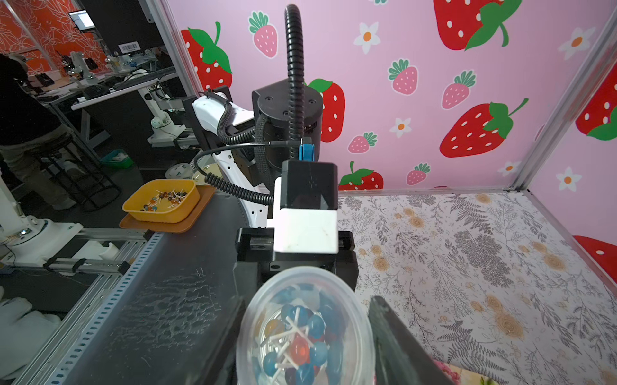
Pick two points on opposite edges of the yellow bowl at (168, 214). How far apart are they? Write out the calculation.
Physical size ≈ 26.6 cm
Edge pixels: (126, 200), (198, 201)
Apparent size = √((198 - 126)² + (201 - 200)²) = 72 px
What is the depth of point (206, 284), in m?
0.591
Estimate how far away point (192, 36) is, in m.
0.573
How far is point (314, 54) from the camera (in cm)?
56.8
